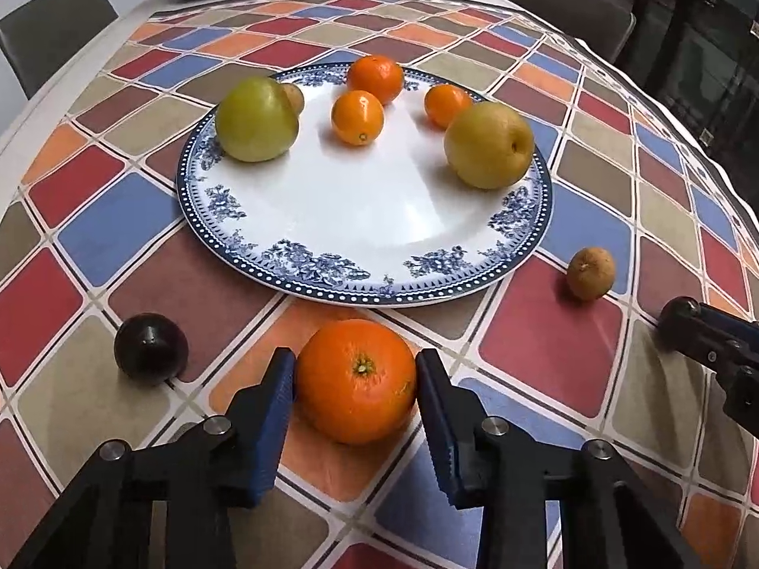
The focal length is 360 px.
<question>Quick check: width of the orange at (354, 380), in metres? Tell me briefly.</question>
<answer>0.037 metres</answer>
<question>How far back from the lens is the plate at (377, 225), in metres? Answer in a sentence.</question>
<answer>It's about 0.174 metres away.</answer>
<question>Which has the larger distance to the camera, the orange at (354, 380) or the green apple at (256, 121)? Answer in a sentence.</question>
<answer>It would be the green apple.</answer>
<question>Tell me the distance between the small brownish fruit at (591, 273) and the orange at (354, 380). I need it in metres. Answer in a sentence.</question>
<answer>They're about 0.123 metres apart.</answer>
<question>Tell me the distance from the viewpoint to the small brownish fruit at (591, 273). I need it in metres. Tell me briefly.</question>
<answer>0.144 metres.</answer>
